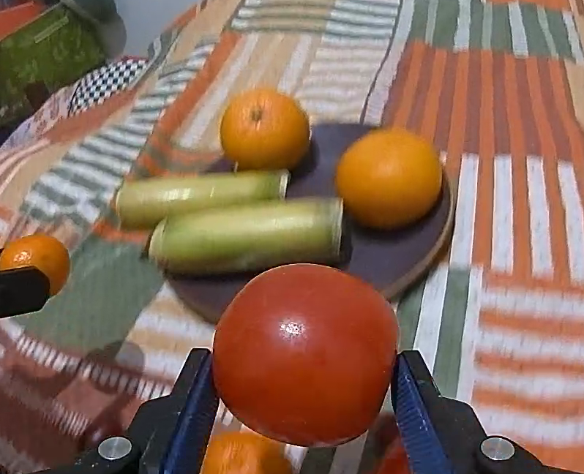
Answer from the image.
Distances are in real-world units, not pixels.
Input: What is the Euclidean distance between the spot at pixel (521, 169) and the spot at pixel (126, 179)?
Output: ~312 mm.
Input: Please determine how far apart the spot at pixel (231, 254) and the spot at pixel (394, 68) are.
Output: ~271 mm.
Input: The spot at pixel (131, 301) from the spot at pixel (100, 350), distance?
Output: ~40 mm.
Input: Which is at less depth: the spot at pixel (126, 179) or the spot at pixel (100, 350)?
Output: The spot at pixel (100, 350).
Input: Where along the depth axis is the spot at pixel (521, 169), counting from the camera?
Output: ~285 mm.
